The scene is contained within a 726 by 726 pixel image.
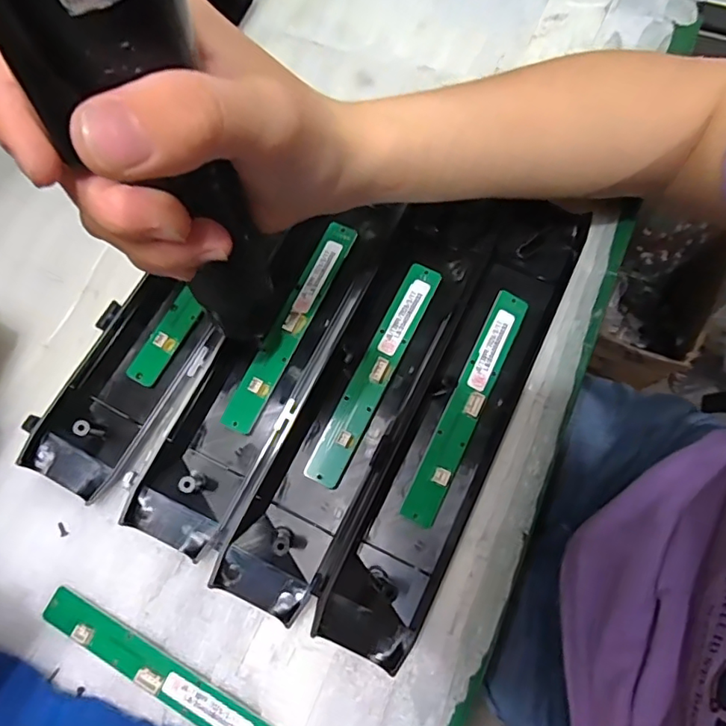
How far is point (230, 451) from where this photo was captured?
30.4 cm

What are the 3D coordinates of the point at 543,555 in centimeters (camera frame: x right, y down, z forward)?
(15.4, 16.4, 46.0)

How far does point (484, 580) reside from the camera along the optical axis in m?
0.284

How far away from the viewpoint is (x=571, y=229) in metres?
0.331

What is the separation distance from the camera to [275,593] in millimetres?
279

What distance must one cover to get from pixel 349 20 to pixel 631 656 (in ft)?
1.557

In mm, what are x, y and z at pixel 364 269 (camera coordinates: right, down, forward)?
(1, -56, 325)

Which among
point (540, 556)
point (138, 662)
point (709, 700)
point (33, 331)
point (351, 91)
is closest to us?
point (709, 700)

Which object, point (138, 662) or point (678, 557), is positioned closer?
point (138, 662)

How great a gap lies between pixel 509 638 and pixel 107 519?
319 mm

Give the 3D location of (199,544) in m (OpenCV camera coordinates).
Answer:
(-0.088, 0.097, 0.288)

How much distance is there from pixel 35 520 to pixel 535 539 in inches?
14.86

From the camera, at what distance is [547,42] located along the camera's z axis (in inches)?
14.78

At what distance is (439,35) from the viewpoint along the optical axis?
38.0 cm

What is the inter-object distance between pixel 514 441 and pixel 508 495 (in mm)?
30

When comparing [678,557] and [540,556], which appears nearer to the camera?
[678,557]

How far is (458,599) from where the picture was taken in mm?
282

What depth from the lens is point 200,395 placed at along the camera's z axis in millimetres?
311

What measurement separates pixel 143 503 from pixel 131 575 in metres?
0.040

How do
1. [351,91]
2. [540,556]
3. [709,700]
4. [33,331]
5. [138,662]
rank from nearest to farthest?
1. [709,700]
2. [138,662]
3. [33,331]
4. [351,91]
5. [540,556]

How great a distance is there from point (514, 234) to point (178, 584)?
0.279 meters

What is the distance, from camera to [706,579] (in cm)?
29.2
